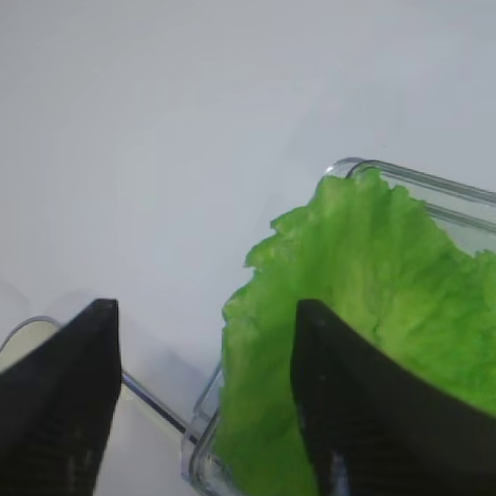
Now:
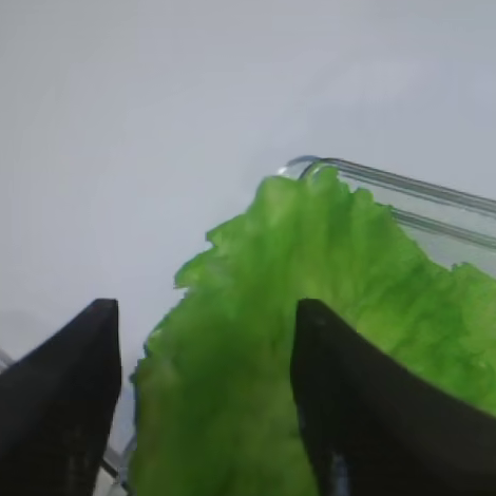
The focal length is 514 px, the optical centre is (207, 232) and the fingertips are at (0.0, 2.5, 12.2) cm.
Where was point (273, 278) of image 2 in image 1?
[327, 258]
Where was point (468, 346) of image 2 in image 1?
[487, 320]
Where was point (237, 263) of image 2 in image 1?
[301, 245]
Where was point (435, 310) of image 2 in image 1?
[459, 290]
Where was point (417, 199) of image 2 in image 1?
[447, 196]
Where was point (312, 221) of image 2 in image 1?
[359, 213]
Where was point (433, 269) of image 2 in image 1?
[458, 256]
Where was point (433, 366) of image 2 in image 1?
[455, 337]
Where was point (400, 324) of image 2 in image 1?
[429, 301]
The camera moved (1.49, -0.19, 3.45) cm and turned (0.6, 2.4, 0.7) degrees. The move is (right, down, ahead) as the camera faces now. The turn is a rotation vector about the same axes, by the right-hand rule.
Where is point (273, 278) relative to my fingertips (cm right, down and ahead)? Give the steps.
In image 1: (327, 258)
Lens distortion: small
Corrected for the turn = (327, 258) rotated by (-0.6, -2.4, -0.7) degrees = (305, 262)
Shift in x = 305 - 273 = 32 px
Pixels from centre = 305 - 207 = 98 px
Depth = (focal length · move right - pixels from centre · move ahead) / shift = (514 · 1.49 - 98 · 3.45) / 32 = (765.86 - 338.1) / 32 = 427.76 / 32 = 13.4 cm
Right of the camera = (x - centre x) · depth / focal length = (273 - 207) · 13.4 / 514 = 1.7 cm
Down from the camera = (y - centre y) · depth / focal length = (278 - 232) · 13.4 / 514 = 1.2 cm
Offset = (right, down, depth) - fingertips = (1.7, 1.2, 13.4) - (0.0, 2.5, 12.2) = (1.7, -1.3, 1.2) cm
Would closing now pinch that exact spot? no
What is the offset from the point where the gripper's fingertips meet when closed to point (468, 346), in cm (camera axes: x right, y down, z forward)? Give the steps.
In image 1: (487, 320)
Lens distortion: small
Corrected for the turn = (487, 320) rotated by (-0.6, -2.4, -0.7) degrees = (461, 320)
Shift in y = 320 - 346 = -26 px
Pixels from centre = 320 - 232 = 88 px
Depth = (focal length · move down - pixels from centre · move ahead) / shift = (514 · (-0.19) - 88 · 3.45) / (-26) = (-97.66 - 303.6) / (-26) = -401.26 / (-26) = 15.4 cm
Right of the camera = (x - centre x) · depth / focal length = (468 - 207) · 15.4 / 514 = 7.8 cm
Down from the camera = (y - centre y) · depth / focal length = (346 - 232) · 15.4 / 514 = 3.4 cm
Offset = (right, down, depth) - fingertips = (7.8, 3.4, 15.4) - (0.0, 2.5, 12.2) = (7.8, 0.9, 3.2) cm
Would closing now pinch that exact spot? no
